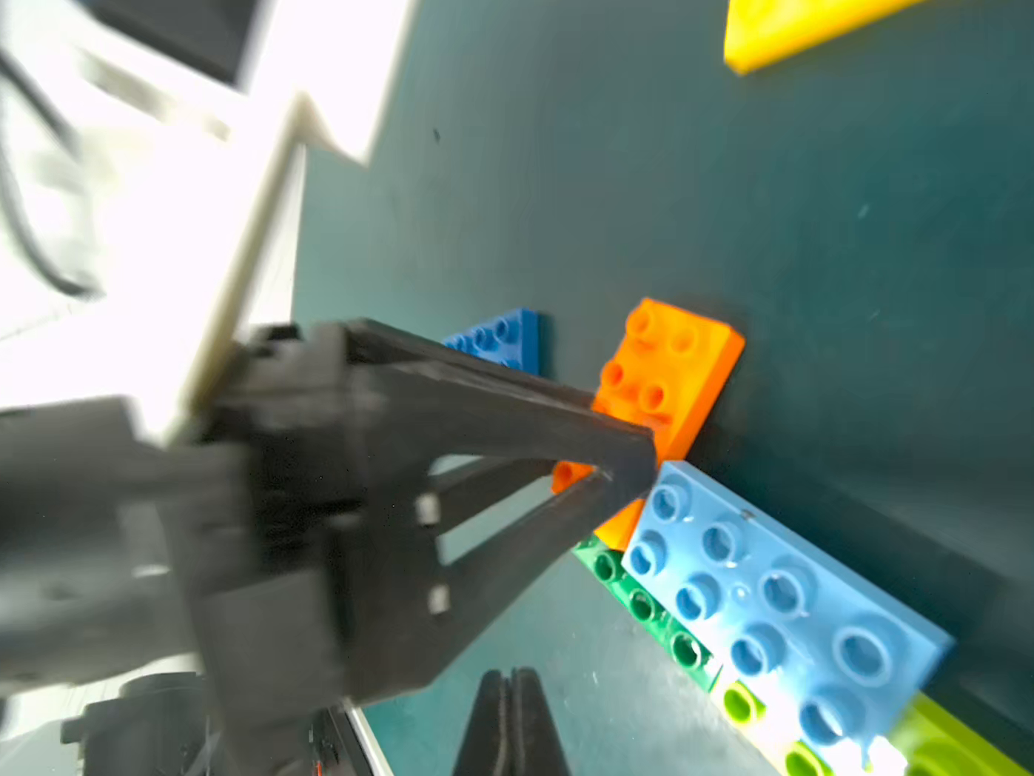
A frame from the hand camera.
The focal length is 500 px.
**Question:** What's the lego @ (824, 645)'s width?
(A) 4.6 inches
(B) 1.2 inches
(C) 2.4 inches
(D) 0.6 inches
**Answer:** (B)

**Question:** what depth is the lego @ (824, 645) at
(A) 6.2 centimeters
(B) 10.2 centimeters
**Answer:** (B)

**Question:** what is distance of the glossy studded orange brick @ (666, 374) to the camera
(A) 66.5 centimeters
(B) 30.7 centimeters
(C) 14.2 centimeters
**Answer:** (C)

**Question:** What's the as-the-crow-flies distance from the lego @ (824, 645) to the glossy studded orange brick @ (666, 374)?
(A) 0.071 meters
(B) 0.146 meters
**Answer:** (A)

